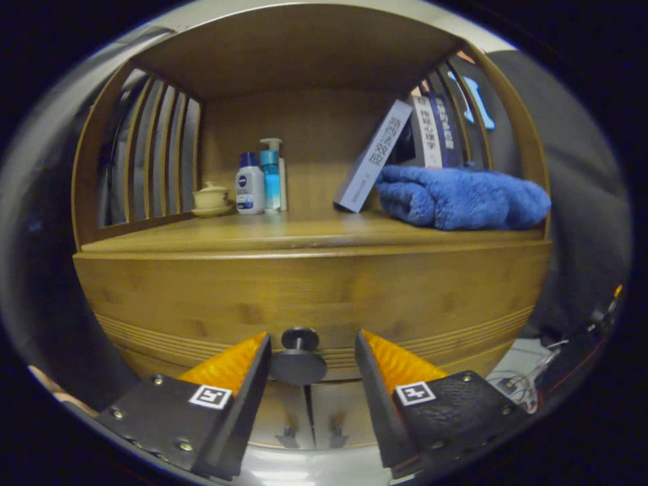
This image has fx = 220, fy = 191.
Work out how much farther pixel (458,122) lies from the camera than the drawer knob at (298,356) does. approximately 0.159 metres
Is the blue towel at (462,197) nearer than 0.06 metres to the camera or not? Reply YES or NO. NO
I want to know how far pixel (322,173) is from the camera. approximately 0.486 metres
how far is the drawer knob at (298,356) from the blue towel at (462,197) in real life approximately 0.174 metres
What depth does the camera see pixel (369,341) at? approximately 0.125 metres
Please compare pixel (411,226) and pixel (263,89) and say which is nearer to the camera. pixel (411,226)
Would you say pixel (319,169) sits under 0.6 metres away from the camera? Reply YES or NO. YES
Report the depth value at pixel (253,169). approximately 0.387 metres
